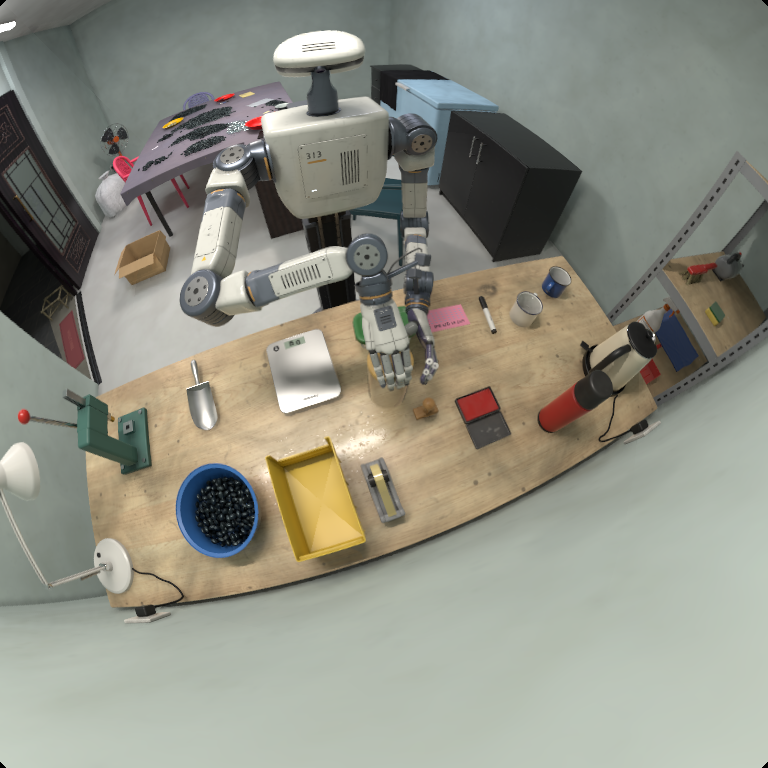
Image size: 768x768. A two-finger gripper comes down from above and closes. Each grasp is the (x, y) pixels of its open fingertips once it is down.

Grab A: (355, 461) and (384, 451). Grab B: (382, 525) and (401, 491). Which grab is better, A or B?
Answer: B

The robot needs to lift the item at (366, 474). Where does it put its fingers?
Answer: [[367, 494], [396, 483]]

